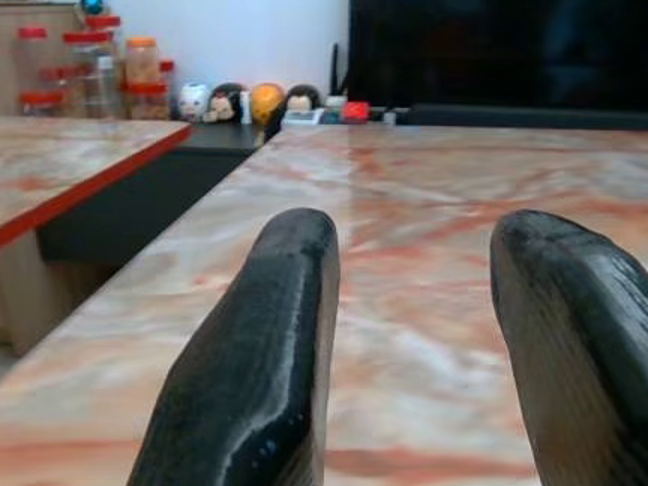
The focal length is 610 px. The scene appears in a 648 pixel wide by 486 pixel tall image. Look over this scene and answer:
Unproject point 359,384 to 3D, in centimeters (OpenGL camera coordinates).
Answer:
(1.7, -7.1, -29.8)

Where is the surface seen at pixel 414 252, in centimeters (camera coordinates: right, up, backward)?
(6.9, -0.7, -46.1)

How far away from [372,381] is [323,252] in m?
0.231

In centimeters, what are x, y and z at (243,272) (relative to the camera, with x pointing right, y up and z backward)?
(-1.0, -0.4, -7.6)

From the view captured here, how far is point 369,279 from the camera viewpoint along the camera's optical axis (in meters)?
0.416

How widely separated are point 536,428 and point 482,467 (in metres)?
0.177

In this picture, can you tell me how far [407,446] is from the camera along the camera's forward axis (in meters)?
0.253

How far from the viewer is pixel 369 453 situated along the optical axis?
0.814ft

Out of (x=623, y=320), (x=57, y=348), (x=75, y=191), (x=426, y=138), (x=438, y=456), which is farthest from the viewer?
(x=426, y=138)

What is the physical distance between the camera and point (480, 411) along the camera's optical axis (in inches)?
10.95

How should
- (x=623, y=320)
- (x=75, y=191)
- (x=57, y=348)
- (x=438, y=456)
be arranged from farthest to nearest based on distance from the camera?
(x=75, y=191)
(x=57, y=348)
(x=438, y=456)
(x=623, y=320)

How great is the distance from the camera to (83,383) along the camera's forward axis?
302 millimetres

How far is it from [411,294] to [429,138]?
0.643 metres

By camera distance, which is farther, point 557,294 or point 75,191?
point 75,191

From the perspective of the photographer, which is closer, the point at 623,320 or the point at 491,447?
the point at 623,320

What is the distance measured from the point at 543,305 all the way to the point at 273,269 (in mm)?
34

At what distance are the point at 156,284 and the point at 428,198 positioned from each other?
295 mm

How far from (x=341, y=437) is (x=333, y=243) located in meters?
0.188

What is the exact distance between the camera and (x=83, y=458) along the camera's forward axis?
0.249 m

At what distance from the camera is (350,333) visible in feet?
1.136

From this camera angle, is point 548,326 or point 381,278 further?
point 381,278

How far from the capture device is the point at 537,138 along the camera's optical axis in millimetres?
1004

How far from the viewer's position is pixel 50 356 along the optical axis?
1.072ft
